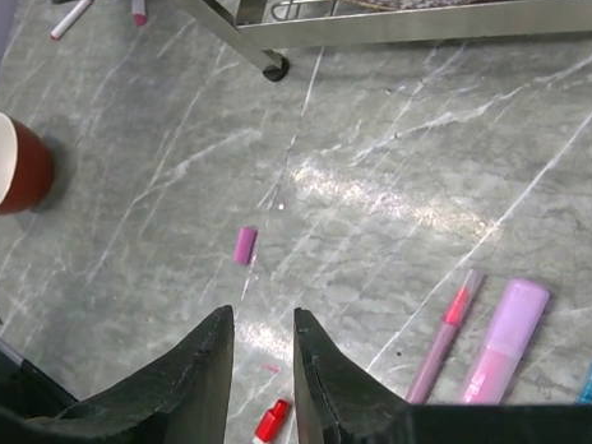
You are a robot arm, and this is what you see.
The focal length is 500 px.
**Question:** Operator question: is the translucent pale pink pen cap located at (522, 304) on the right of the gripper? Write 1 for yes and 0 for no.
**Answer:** 1

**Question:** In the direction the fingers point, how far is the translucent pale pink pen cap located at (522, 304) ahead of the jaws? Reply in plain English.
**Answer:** The approach-axis offset between the TCP and the translucent pale pink pen cap located at (522, 304) is 8.7 cm.

